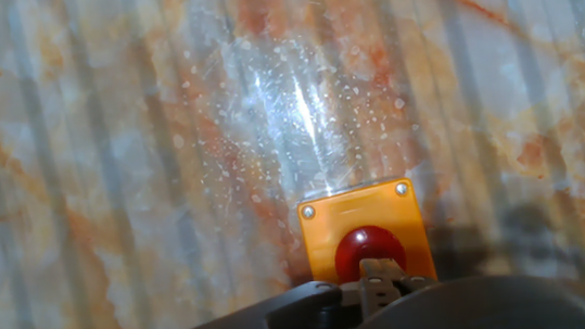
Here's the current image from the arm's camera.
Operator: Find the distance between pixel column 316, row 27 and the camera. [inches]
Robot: About 14.3 inches.
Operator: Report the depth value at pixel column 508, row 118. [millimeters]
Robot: Depth: 355 millimeters.
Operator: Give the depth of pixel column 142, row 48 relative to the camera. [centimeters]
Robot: I'd say 37.0 centimeters.
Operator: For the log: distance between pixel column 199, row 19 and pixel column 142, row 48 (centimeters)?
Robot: Somewhere around 4.8 centimeters.
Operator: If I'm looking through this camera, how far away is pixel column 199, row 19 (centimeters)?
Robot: Roughly 36.7 centimeters from the viewpoint.
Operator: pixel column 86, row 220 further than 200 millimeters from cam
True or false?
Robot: True
